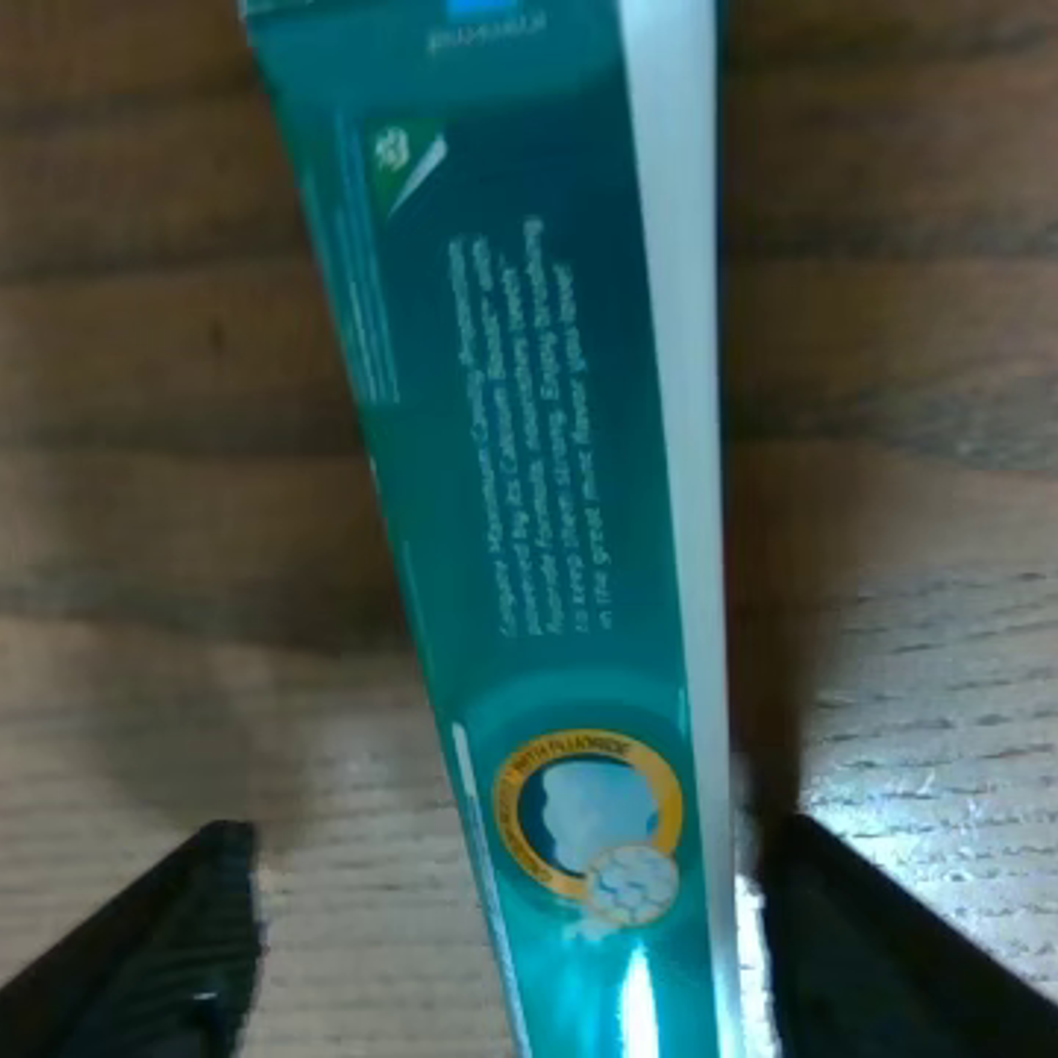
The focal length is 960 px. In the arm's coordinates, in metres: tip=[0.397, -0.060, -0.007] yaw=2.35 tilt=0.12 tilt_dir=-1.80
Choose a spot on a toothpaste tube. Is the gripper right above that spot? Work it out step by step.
Toothpaste tube: pixel (498, 121)
Spot straight below the gripper: (479, 867)
Error right in the image ≈ 0.002 m
Error up in the image ≈ 0.068 m
Image right, in the arm's axes = (cos(yaw), sin(yaw)) = (cos(2.35), sin(2.35)) = (-0.703, 0.711)
Image up, in the arm's axes = (-sin(yaw), cos(yaw)) = (-0.711, -0.703)
Move = error right × image right + error up × image up = 0.002 × (-0.703, 0.711) + 0.068 × (-0.711, -0.703) = (-0.050, -0.046) m
New position = tip + move = (0.397, -0.060) + (-0.050, -0.046) = (0.347, -0.106) m
Length of the move = √((-0.050)² + (-0.046)²) = 0.068 m
Lined up (within 0.02 m)? 0.068 ≥ 0.02, so no
